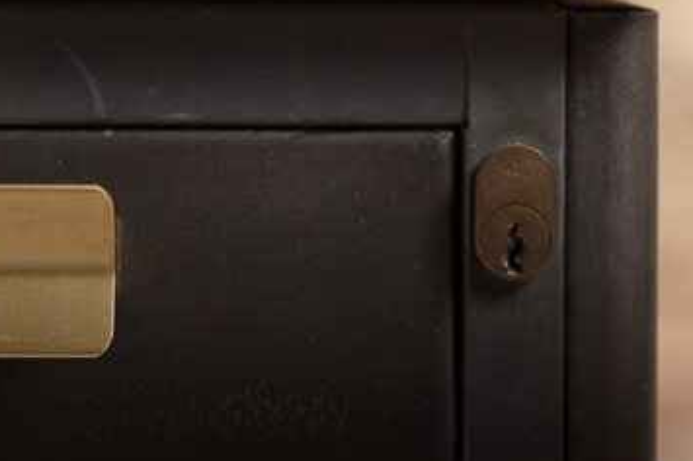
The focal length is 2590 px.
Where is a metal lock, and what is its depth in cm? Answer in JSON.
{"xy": [514, 211], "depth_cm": 53.0}
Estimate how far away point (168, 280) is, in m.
0.528
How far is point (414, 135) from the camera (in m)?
0.533
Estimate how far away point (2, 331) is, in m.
0.520
